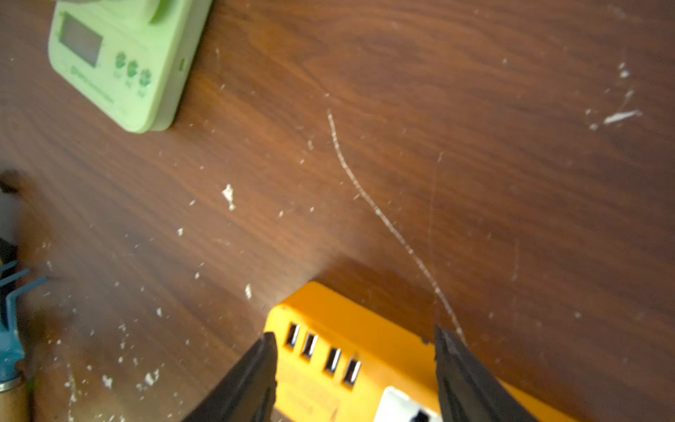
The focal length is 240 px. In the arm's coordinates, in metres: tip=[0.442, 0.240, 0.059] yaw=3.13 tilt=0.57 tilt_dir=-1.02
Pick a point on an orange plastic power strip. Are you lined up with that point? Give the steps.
Orange plastic power strip: pixel (368, 325)
Where the gripper would land: (358, 335)
Error right in the picture ≈ 0.001 m
Error up in the picture ≈ -0.001 m
Picture right, in the arm's axes = (cos(yaw), sin(yaw)) = (cos(3.13), sin(3.13)) = (-1.000, 0.012)
Picture up, in the arm's axes = (-sin(yaw), cos(yaw)) = (-0.012, -1.000)
Move = error right × picture right + error up × picture up = 0.001 × (-1.000, 0.012) + (-0.001) × (-0.012, -1.000) = (-0.001, 0.001) m
New position = tip + move = (0.442, 0.240) + (-0.001, 0.001) = (0.441, 0.241) m
Length of the move = √((-0.001)² + 0.001²) = 0.001 m
Lined up (within 0.02 m)? 0.001 < 0.02, so yes
